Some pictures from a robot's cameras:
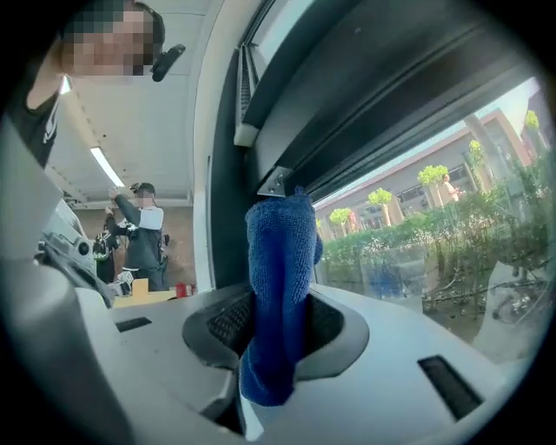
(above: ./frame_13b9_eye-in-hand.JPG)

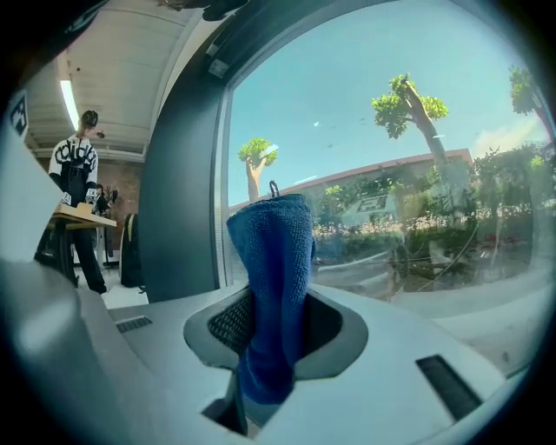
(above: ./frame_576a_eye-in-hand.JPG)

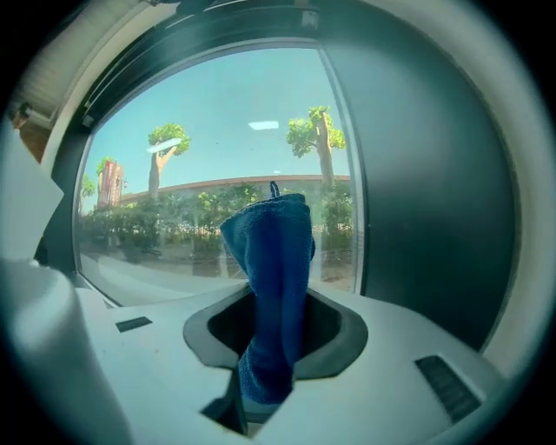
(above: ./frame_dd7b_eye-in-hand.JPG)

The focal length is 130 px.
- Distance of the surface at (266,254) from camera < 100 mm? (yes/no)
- yes
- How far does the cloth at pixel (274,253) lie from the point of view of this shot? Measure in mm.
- approximately 82 mm
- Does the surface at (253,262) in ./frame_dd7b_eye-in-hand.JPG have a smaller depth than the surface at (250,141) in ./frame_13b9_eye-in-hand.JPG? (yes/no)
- yes
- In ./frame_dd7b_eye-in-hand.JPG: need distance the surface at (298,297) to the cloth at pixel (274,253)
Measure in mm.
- approximately 32 mm
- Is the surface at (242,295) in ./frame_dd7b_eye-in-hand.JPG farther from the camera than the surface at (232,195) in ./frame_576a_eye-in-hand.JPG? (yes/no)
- no
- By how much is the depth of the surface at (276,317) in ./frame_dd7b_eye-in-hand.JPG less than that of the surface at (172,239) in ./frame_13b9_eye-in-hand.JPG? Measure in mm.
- 2850 mm
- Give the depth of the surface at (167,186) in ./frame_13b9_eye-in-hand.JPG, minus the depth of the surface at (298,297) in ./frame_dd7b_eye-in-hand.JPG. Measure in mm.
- 2669 mm
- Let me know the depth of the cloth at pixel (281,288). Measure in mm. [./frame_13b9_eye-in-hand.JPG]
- approximately 81 mm
